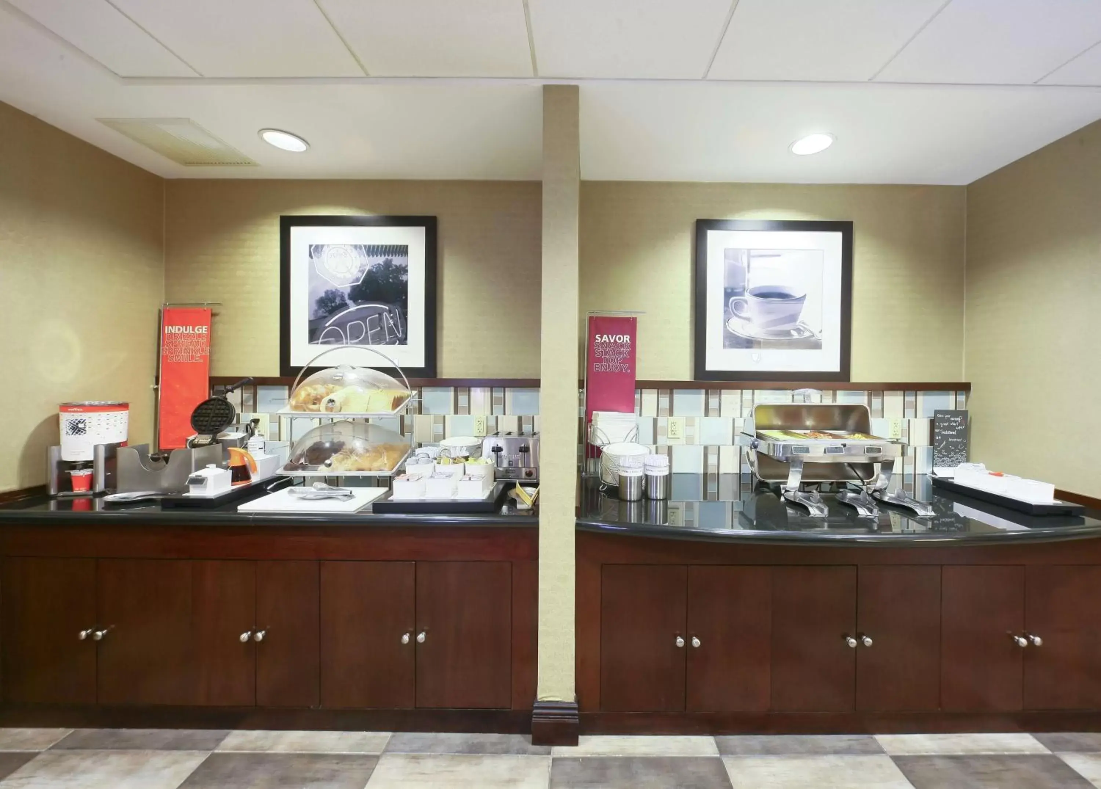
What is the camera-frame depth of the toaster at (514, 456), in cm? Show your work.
Edges: (482, 455), (539, 455)
Actual size parallel to the image plane ≈ 29.3 cm
Size in pixels = 539 - 482 = 57 px
Focal length ≈ 490 px
Depth = focal length · actual size / size in pixels = 490 · 29.3 / 57 = 251.9 cm
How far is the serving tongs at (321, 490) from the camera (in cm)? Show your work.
Edges: (288, 491), (352, 492)
Actual size parallel to the image plane ≈ 28.8 cm
Size in pixels = √((352 - 288)² + (492 - 491)²) = 64 px
Depth = focal length · actual size / size in pixels = 490 · 28.8 / 64 = 220.5 cm
